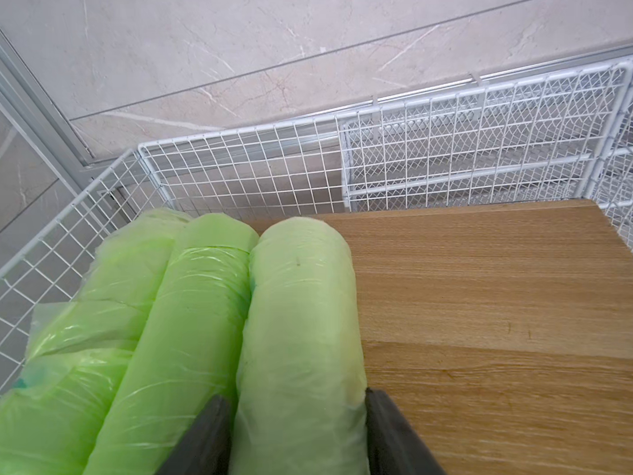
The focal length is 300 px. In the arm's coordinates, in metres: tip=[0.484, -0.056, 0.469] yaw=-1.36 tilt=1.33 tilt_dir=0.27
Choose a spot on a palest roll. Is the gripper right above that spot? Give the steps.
Palest roll: pixel (300, 321)
Spot straight below the gripper: (296, 412)
Gap right in the image ≈ 0.005 m
Gap up in the image ≈ 0.022 m
Image right, in the arm's axes = (cos(yaw), sin(yaw)) = (cos(-1.36), sin(-1.36)) = (0.209, -0.978)
Image up, in the arm's axes = (-sin(yaw), cos(yaw)) = (0.978, 0.209)
Move = gap right × image right + gap up × image up = 0.005 × (0.209, -0.978) + 0.022 × (0.978, 0.209) = (0.023, 0.000) m
New position = tip + move = (0.484, -0.056) + (0.023, 0.000) = (0.507, -0.056) m
Length of the move = √(0.023² + 0.000²) = 0.023 m
Lined up (within 0.02 m)? 0.023 ≥ 0.02, so no
